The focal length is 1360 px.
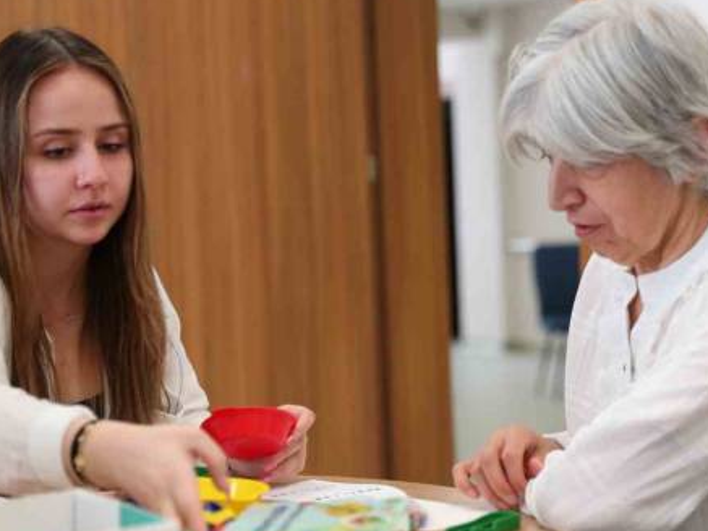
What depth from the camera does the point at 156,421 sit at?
2104 millimetres

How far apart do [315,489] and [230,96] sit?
80.8 inches

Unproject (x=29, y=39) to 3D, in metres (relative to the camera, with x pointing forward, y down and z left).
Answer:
(2.03, -0.34, 0.48)

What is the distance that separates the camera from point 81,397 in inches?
81.2

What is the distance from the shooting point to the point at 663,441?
147cm

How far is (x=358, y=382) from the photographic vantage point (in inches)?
156

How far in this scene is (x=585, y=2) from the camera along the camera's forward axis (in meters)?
1.63

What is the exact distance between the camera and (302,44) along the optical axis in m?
3.80

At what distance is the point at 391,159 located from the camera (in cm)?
411

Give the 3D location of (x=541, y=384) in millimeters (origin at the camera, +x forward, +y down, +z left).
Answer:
(8536, 747, -1179)

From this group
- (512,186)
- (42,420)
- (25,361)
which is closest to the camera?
(42,420)

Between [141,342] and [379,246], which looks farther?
[379,246]

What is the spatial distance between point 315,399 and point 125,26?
1161mm

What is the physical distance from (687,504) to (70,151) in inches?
39.9

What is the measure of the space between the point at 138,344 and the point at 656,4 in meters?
0.96

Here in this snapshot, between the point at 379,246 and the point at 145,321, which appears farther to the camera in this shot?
the point at 379,246

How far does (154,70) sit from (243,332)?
746 mm

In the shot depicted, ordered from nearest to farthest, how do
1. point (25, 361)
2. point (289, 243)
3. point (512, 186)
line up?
point (25, 361) < point (289, 243) < point (512, 186)

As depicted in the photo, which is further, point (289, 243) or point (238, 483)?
point (289, 243)

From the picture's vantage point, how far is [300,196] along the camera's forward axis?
3.82 m

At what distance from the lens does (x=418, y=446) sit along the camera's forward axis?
4148 mm

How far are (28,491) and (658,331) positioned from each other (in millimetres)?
774

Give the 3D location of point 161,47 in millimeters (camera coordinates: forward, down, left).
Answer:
(3542, -566, 501)
